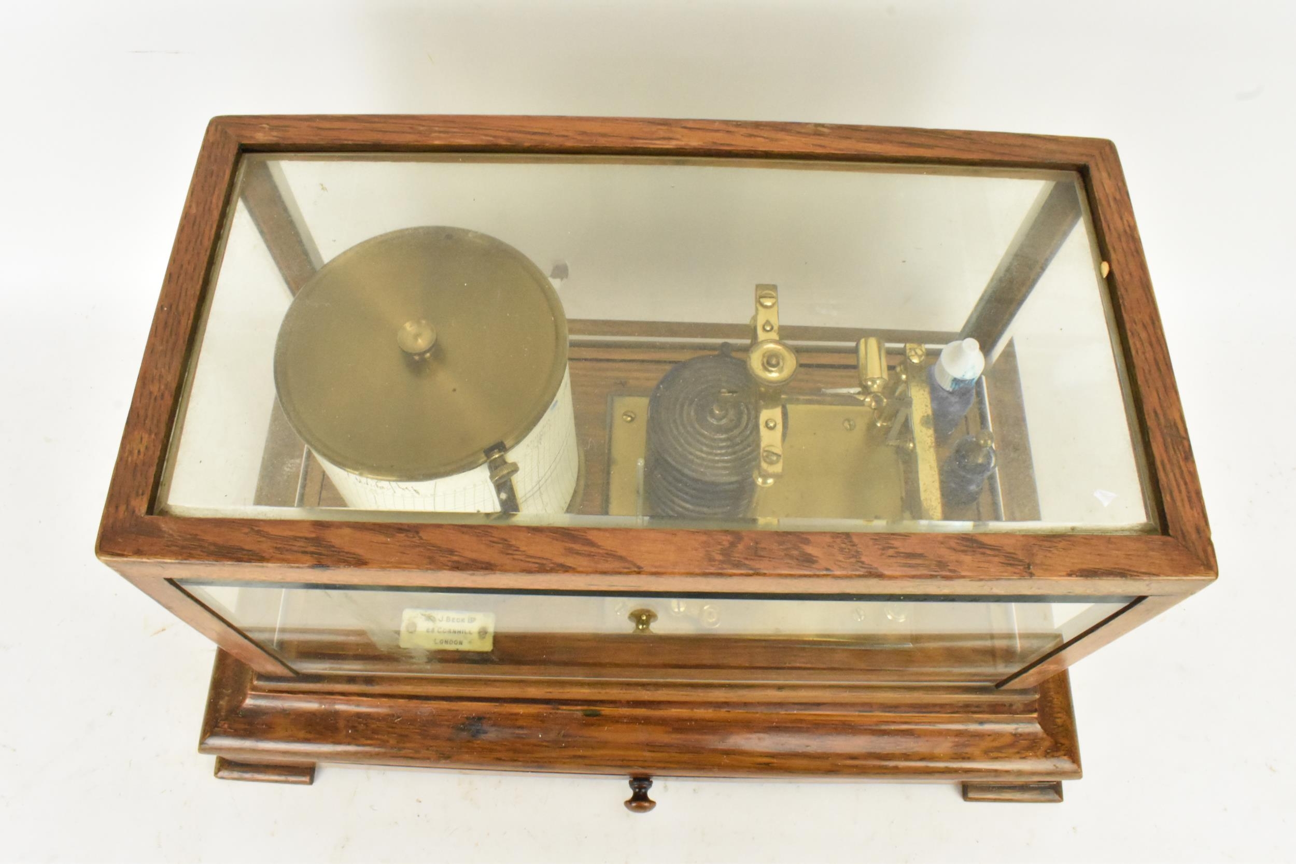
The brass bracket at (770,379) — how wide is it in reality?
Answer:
about 12 mm
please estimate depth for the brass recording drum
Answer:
about 445 mm
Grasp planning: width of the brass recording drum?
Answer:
about 94 mm
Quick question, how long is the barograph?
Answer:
about 364 mm
